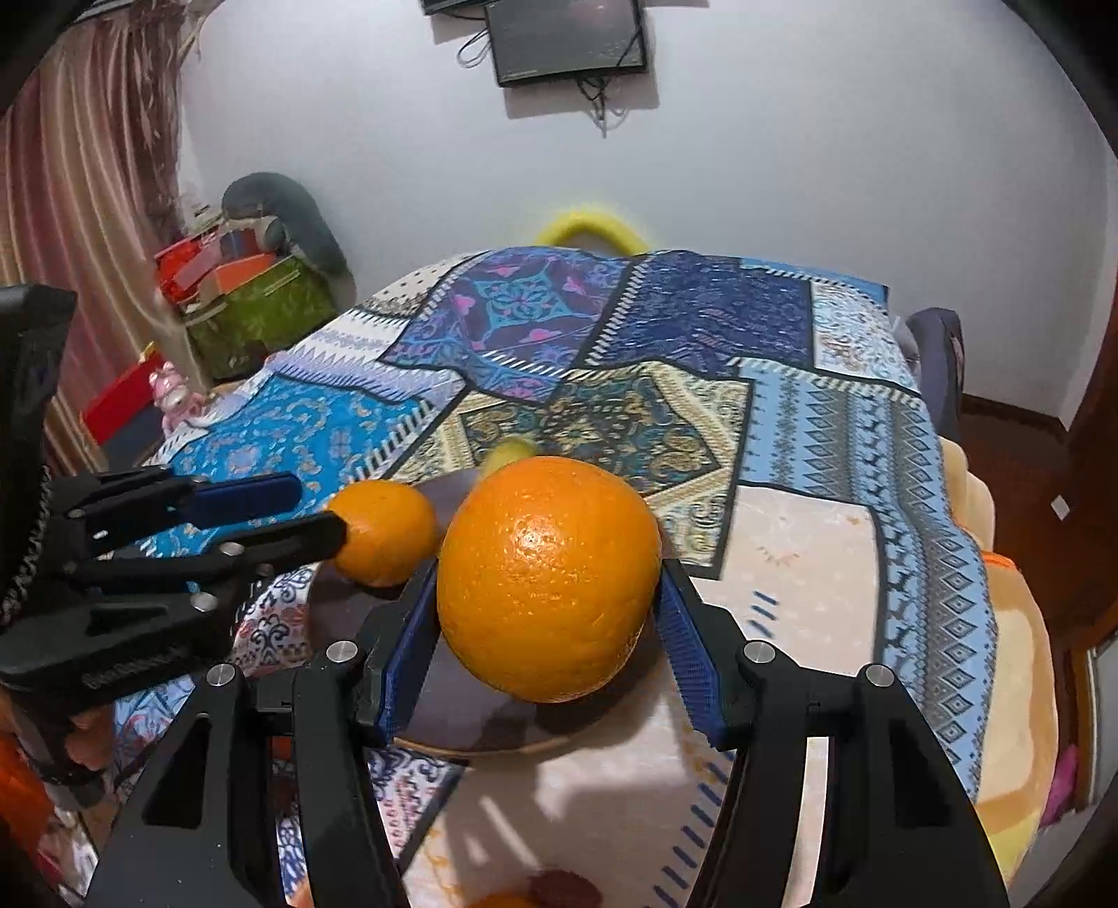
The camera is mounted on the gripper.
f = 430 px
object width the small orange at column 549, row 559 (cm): 5.4
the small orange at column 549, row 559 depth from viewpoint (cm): 9.3
